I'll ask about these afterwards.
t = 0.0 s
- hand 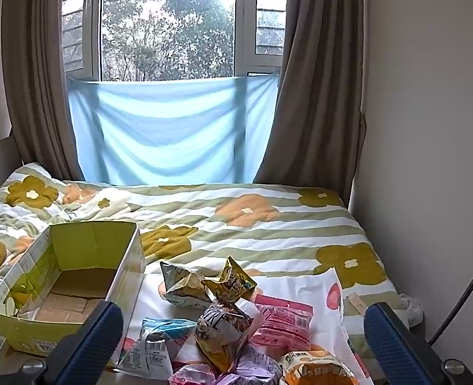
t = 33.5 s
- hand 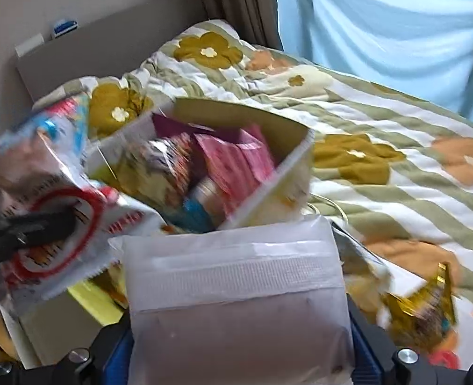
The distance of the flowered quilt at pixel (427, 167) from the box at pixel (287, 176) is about 0.64 m.
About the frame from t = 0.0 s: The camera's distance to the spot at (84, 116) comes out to 1.62 m.
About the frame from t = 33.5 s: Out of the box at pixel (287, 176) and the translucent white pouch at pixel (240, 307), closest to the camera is the translucent white pouch.
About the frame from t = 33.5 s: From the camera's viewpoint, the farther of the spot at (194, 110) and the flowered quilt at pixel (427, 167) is the flowered quilt at pixel (427, 167).
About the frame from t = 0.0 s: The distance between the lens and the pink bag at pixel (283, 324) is 0.43 m.
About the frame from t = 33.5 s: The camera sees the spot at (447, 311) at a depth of 0.24 m.
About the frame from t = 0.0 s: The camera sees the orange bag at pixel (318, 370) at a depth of 0.33 m.
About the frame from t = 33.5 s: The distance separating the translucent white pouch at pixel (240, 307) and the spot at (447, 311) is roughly 0.30 m.
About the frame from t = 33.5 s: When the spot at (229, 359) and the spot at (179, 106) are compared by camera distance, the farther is the spot at (179, 106).
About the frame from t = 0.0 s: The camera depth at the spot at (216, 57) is 1.55 m.
